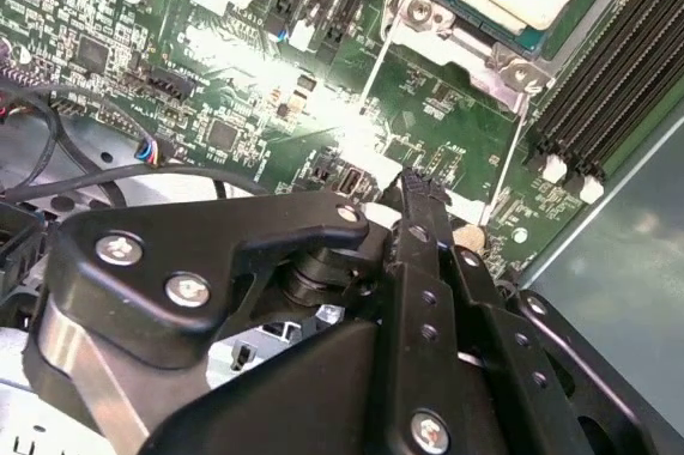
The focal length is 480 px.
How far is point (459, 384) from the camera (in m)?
0.074
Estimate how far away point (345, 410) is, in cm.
6.7
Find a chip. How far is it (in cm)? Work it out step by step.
Location: (91, 56)
Edges: (78, 50), (107, 60)
Size in pixels = √((107 - 78)² + (60 - 50)²) = 31 px
Real size ≈ 1.2 cm
Depth = focal length × real size / size in pixels = 480 × 1.2 / 31 = 18.6 cm
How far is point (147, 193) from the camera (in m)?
0.242
